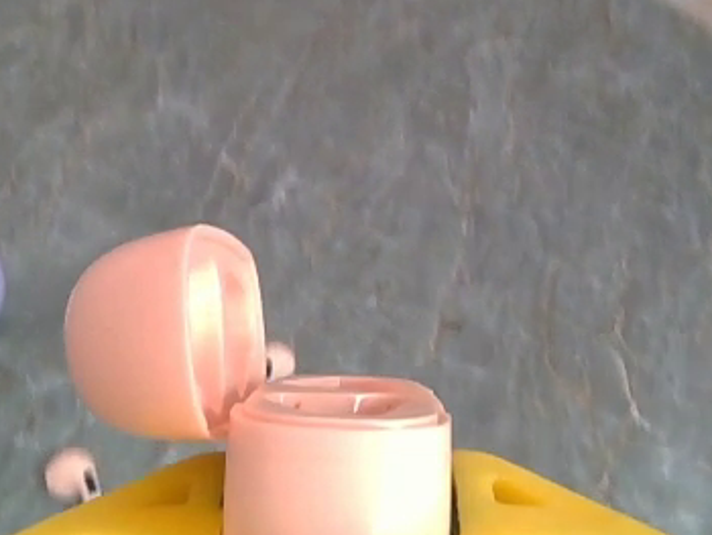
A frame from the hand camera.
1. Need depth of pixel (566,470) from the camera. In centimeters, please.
The camera is 34.5 centimeters from pixel (566,470).
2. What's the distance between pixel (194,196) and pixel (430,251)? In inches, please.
I'd say 4.5 inches.
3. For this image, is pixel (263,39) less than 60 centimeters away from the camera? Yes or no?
Yes.
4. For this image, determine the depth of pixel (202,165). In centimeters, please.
It's roughly 37.0 centimeters from the lens.
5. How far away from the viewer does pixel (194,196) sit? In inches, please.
14.2 inches from the camera.
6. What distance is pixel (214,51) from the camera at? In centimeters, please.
Estimated at 41.2 centimeters.
